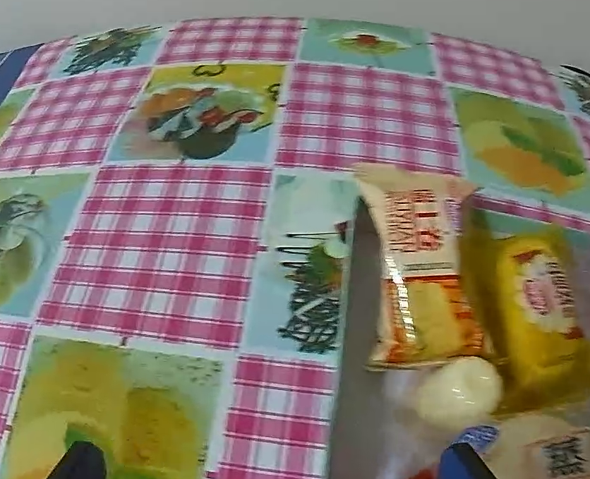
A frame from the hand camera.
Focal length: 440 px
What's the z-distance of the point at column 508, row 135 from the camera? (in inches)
12 inches.
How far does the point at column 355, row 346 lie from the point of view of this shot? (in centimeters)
19 centimeters.
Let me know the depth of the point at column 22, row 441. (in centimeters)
18 centimeters.
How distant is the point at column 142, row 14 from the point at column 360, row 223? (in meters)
0.37 meters.
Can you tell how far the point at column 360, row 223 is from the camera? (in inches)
8 inches.
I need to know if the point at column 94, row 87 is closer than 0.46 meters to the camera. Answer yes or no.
Yes.
